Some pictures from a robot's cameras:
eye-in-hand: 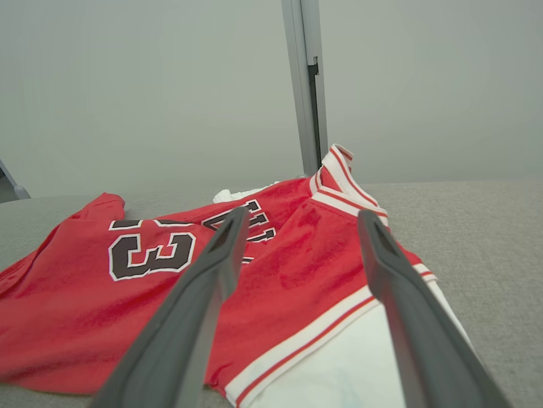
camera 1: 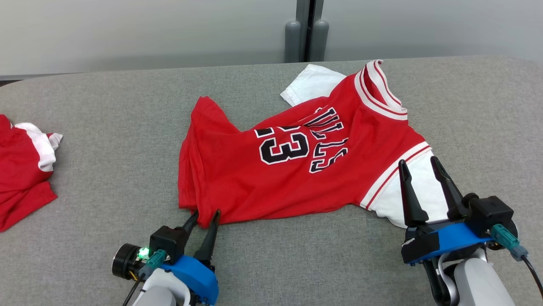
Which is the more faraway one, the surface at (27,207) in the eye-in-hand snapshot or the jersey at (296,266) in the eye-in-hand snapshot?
the surface at (27,207) in the eye-in-hand snapshot

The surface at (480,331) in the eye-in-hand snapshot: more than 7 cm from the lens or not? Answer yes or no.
yes

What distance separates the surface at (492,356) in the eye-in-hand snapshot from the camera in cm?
14.5 cm

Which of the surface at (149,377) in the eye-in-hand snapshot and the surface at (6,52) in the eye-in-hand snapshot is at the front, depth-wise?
the surface at (149,377) in the eye-in-hand snapshot

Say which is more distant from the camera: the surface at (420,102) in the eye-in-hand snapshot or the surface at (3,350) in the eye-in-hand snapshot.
the surface at (420,102) in the eye-in-hand snapshot

